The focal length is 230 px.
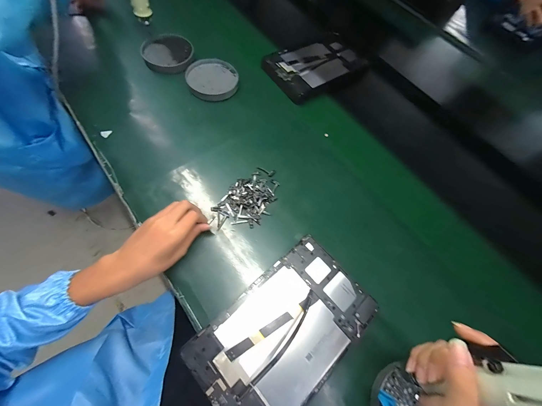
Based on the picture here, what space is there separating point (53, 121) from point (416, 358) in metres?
0.829

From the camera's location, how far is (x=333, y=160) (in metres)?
0.498

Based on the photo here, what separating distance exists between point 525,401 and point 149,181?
19.24 inches

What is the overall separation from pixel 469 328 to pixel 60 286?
1.525 ft

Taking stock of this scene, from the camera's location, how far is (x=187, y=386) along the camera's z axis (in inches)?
14.91

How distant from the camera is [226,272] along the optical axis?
1.192 ft

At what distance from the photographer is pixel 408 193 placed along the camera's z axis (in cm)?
48.5

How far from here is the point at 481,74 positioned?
3.265ft

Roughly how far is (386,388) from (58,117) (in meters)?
0.843

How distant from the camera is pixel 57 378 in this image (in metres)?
0.294

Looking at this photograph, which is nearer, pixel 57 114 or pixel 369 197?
pixel 369 197

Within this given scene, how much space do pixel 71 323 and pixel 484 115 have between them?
1.569 metres

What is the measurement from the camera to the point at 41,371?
315mm

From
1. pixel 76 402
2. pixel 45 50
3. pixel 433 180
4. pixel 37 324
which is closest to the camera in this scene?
pixel 76 402

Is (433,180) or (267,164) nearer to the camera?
(267,164)

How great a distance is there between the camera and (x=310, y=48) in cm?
59.7

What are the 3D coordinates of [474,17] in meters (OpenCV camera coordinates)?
(0.740, -0.676, 0.835)

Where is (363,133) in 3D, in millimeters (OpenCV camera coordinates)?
(206, -155, 512)

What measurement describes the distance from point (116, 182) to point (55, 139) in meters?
0.321

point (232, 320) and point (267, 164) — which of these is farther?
point (267, 164)

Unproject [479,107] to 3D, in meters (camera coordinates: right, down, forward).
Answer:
(0.966, -0.443, 1.064)

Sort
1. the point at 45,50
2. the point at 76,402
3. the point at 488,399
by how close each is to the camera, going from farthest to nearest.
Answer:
the point at 45,50 > the point at 76,402 > the point at 488,399

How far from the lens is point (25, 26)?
357 millimetres
